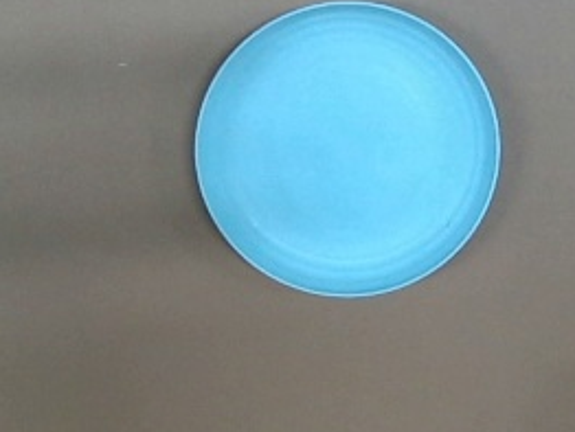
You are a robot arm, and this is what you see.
The light blue plate sits 58.2 centimetres from the camera.
The breadth of the light blue plate is about 20.4 centimetres.
